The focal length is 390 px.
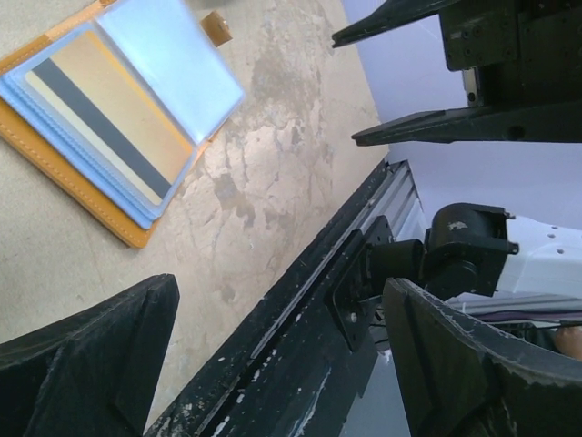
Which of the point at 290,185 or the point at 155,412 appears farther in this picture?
the point at 290,185

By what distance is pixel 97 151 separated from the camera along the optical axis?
0.650ft

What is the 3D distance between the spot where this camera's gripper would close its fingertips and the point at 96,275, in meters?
0.106

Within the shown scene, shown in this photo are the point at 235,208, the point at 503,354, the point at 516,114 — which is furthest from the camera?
the point at 235,208

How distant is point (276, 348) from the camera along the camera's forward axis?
30.2 cm

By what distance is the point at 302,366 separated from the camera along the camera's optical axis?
32.3 cm

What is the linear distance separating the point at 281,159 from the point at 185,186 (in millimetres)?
123

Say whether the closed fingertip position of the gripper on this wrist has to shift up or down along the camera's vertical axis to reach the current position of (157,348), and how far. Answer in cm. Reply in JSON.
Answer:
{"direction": "down", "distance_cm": 1.8}

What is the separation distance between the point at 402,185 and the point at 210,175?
436 millimetres

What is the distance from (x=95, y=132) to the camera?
199mm

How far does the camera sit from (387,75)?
0.626m

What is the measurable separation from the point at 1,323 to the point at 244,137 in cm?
21.0

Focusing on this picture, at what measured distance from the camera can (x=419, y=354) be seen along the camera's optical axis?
0.350 feet

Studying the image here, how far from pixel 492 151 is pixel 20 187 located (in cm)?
62.6

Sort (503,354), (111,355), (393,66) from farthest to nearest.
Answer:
(393,66) → (111,355) → (503,354)

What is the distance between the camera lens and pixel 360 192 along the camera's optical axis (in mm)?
505

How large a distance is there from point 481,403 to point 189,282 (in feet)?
0.663

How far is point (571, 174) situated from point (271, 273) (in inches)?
20.23

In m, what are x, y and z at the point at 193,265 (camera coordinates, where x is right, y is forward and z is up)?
(-0.062, 0.252, -0.030)

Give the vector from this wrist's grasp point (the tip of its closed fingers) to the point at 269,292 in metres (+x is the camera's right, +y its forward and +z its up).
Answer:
(-0.013, 0.165, -0.034)

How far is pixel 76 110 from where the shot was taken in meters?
0.193

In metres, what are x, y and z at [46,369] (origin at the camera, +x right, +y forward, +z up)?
(-0.045, 0.072, -0.028)

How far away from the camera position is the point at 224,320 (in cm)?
26.6

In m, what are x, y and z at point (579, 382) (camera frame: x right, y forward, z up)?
(0.037, 0.049, -0.021)

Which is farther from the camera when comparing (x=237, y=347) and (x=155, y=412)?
(x=237, y=347)

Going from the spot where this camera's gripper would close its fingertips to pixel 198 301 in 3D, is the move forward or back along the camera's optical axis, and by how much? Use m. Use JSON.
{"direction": "forward", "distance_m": 0.102}

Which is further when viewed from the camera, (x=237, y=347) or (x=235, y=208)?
(x=235, y=208)
